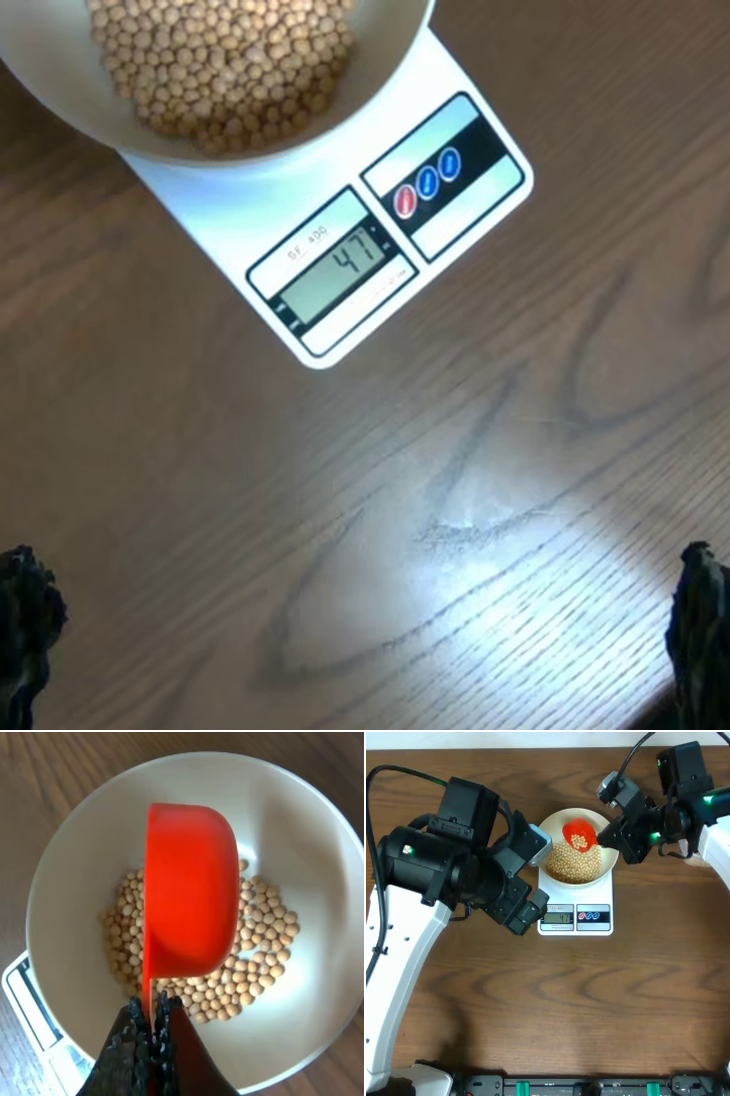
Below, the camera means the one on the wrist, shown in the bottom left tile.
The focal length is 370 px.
Query: Hey, how wide's the red scoop @ (191, 895)?
Result: I'd say 2.8 cm.
Query: What size is the red scoop @ (191, 895) along its longest edge?
Result: Probably 5.5 cm.
Query: What's the depth of the beans @ (257, 956) in this frame?
Result: I'd say 21.5 cm.
